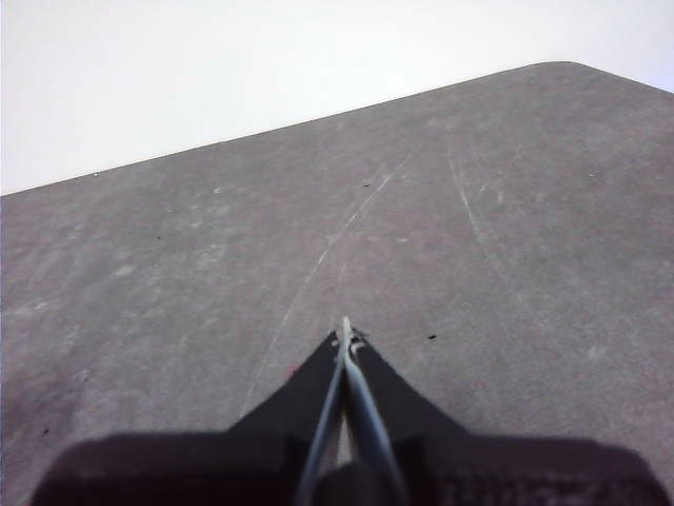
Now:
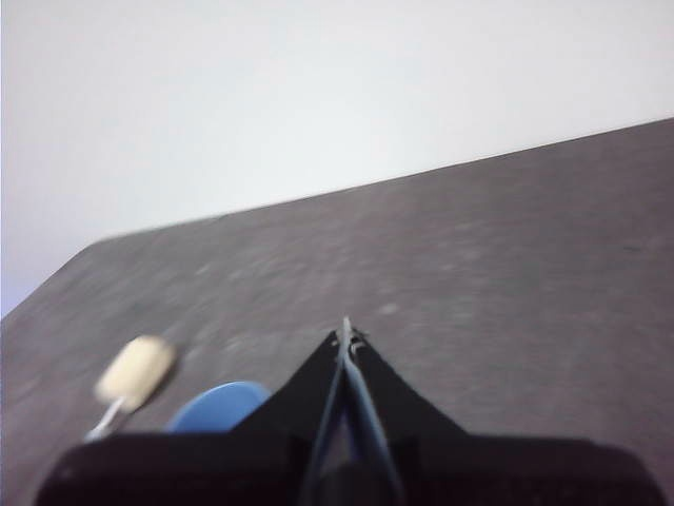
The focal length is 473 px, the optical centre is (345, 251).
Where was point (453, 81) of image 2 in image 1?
[200, 52]
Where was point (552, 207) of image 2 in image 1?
[302, 166]
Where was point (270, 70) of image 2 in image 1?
out of view
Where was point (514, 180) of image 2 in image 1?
[269, 151]
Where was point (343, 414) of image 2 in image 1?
on the gripper
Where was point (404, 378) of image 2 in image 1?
[131, 331]
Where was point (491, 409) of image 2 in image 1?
[227, 336]
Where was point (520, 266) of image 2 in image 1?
[269, 212]
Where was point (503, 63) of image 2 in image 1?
[248, 36]
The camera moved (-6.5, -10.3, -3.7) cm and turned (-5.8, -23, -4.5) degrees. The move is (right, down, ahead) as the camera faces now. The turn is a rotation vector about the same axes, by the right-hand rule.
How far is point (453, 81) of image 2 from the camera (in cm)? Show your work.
Match in image 1: (200, 52)
Lens distortion: small
Without the rotation = (200, 52) rotated by (5.8, 23, 4.5) degrees = (410, -3)
Parallax in y = -3 − 81 = -84 px
Pixels from centre = -3 − 251 = -254 px
Depth = (focal length × move down − pixels from centre × move ahead) / parallax = (473 × (-10.3) − (-254) × (-3.7)) / (-84) = (-4871.9 − 939.8) / (-84) = -5811.7 / (-84) = 69.2 cm
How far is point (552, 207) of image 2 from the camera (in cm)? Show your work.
Match in image 1: (302, 166)
Lens distortion: small
Without the rotation = (302, 166) rotated by (5.8, 23, 4.5) degrees = (508, 114)
Parallax in y = 114 − 207 = -93 px
Pixels from centre = 114 − 251 = -137 px
Depth = (focal length × move down − pixels from centre × move ahead) / parallax = (473 × (-10.3) − (-137) × (-3.7)) / (-93) = (-4871.9 − 506.9) / (-93) = -5378.8 / (-93) = 57.8 cm
